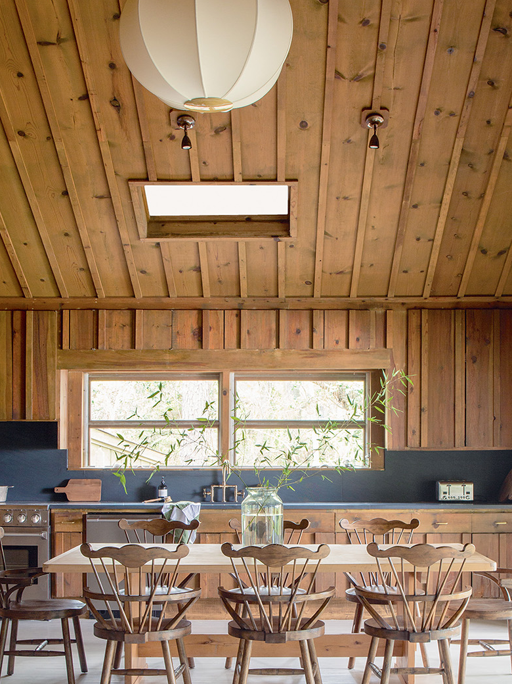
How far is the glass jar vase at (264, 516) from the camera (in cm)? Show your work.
Endpoints: (261, 487), (261, 545)
Real size ≈ 32.9 cm
Apparent size = 545 − 487 = 58 px
Focal length ≈ 820 px
Distance = focal length × real size ÷ apparent size = 820 × 32.9 ÷ 58 = 465.1 cm
